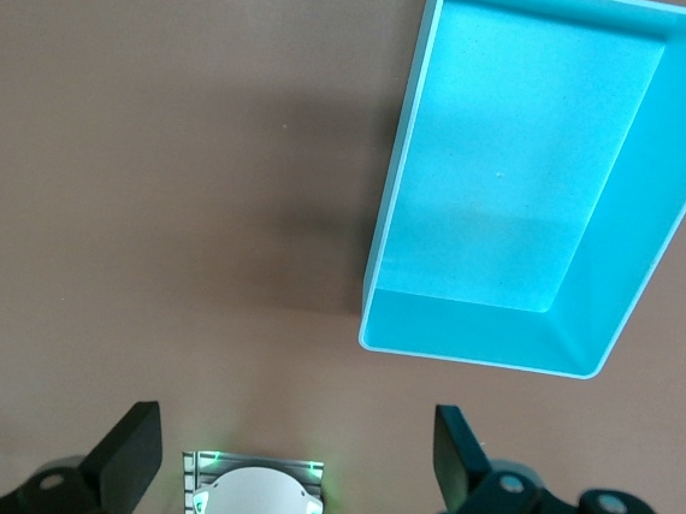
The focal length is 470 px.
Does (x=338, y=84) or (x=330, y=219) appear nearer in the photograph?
(x=338, y=84)

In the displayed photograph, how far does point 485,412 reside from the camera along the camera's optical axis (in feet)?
2.023

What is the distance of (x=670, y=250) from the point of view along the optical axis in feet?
1.680

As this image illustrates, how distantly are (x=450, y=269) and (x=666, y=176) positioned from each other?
21.4 cm

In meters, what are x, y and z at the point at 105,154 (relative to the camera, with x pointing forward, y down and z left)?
(0.453, -0.102, 0.237)

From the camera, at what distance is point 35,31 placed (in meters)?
0.402

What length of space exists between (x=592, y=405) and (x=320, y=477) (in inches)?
15.06

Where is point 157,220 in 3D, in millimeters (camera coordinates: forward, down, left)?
(486, -38, 197)

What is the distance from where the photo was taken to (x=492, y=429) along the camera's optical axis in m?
0.631

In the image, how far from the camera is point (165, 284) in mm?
522

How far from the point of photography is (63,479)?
0.107 metres

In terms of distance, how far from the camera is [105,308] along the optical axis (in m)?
0.536

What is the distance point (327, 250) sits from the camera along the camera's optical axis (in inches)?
19.93

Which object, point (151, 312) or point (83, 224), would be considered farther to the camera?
point (151, 312)

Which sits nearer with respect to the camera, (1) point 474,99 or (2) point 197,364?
(1) point 474,99

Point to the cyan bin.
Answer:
[394, 216]

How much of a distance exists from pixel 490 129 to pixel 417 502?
55.0 centimetres

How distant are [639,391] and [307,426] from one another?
0.432m
